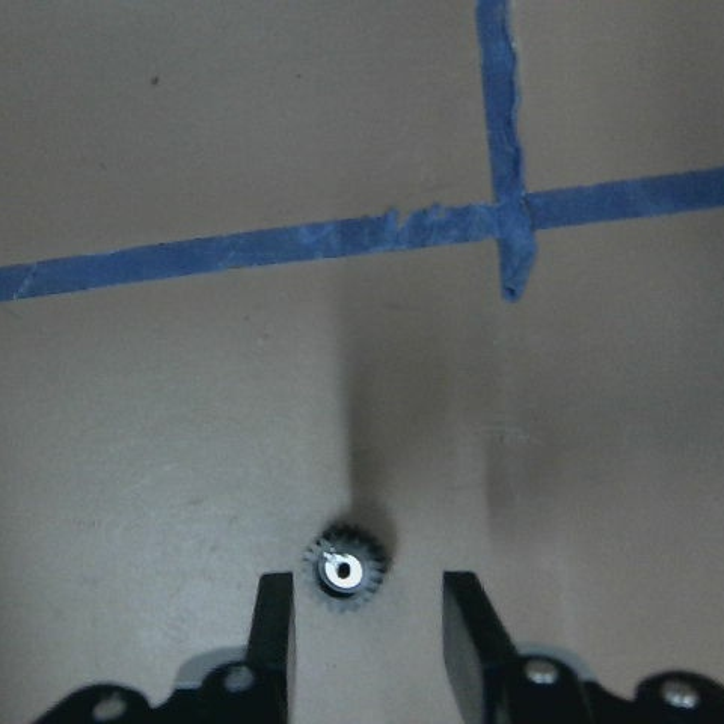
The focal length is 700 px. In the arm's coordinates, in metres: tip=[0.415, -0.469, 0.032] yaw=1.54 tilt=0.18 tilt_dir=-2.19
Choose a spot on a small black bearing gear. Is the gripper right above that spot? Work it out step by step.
Small black bearing gear: pixel (343, 569)
Going straight down, the gripper lands at: (377, 577)
Error right in the image ≈ -0.010 m
Error up in the image ≈ 0.002 m
Image right, in the arm's axes = (cos(yaw), sin(yaw)) = (cos(1.54), sin(1.54)) = (0.031, 1.000)
Image up, in the arm's axes = (-sin(yaw), cos(yaw)) = (-1.000, 0.031)
Move = error right · image right + error up · image up = -0.010 · (0.031, 1.000) + 0.002 · (-1.000, 0.031) = (-0.002, -0.010) m
Goal = tip + move = (0.415, -0.469) + (-0.002, -0.010) = (0.413, -0.479) m
Distance to move = √((-0.002)² + (-0.010)²) = 0.010 m
Lined up (within 0.02 m)? 0.010 < 0.02, so yes
